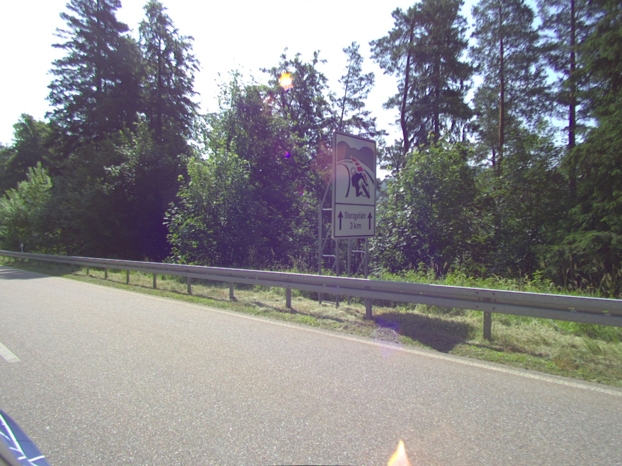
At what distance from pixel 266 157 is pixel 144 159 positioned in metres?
9.75

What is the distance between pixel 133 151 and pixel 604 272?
89.9 feet

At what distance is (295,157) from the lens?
20.6 metres

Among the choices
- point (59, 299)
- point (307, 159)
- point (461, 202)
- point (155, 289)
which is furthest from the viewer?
point (307, 159)

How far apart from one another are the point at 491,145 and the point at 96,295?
28250 millimetres

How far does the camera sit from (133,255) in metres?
28.1

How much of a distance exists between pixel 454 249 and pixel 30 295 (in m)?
13.2

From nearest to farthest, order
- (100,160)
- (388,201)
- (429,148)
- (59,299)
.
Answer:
(59,299) → (429,148) → (100,160) → (388,201)

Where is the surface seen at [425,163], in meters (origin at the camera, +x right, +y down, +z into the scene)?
(4.19, -2.47, 14.15)

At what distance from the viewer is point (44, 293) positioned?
11120mm

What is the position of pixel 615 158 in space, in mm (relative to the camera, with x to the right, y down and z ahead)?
(9195, -2185, 11631)

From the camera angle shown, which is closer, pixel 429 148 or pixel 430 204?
pixel 430 204

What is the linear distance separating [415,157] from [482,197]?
3.40m

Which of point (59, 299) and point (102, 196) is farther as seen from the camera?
point (102, 196)

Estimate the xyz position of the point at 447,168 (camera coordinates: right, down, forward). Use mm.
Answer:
(4976, -2291, 14113)

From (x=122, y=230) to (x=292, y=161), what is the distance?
37.5ft

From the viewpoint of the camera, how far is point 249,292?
36.6 feet

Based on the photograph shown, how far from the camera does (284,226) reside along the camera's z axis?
19322mm

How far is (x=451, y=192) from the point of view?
13723 millimetres

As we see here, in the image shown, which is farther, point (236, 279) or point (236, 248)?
point (236, 248)

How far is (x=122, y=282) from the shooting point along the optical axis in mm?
13245

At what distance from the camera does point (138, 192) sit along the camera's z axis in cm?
2362

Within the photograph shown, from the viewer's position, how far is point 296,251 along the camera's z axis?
21056 mm
